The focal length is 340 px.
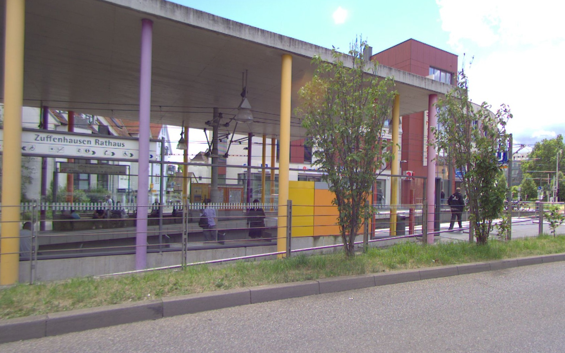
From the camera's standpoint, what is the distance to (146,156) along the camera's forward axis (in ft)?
26.6

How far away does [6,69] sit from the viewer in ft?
21.5

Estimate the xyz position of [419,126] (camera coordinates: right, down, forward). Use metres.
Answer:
(14.09, -4.96, 35.23)

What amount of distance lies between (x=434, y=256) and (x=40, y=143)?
8159 mm

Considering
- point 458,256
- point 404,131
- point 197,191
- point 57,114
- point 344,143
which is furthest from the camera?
point 404,131

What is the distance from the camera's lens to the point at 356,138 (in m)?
6.20

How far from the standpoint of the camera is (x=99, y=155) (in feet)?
25.5

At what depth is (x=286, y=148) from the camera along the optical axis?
30.3 ft

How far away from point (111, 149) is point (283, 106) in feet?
13.9

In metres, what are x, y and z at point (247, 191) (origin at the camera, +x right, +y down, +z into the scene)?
(-2.21, 0.89, 21.84)

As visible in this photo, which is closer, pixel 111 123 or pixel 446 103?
pixel 446 103

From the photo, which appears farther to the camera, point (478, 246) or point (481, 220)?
point (481, 220)

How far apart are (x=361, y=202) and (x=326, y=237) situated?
14.5ft

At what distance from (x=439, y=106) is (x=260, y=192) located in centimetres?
1463

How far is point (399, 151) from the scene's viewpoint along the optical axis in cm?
3491

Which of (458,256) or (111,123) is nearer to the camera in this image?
(458,256)

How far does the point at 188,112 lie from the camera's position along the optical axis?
17.3 meters

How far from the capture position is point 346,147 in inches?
245

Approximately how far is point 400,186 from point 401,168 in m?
1.80

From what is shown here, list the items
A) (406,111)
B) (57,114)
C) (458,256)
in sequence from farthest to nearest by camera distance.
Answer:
(57,114) → (406,111) → (458,256)

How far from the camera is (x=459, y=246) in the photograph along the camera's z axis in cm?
757

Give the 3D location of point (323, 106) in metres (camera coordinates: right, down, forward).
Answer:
(0.76, -1.25, 6.45)

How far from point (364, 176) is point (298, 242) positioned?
14.1 feet
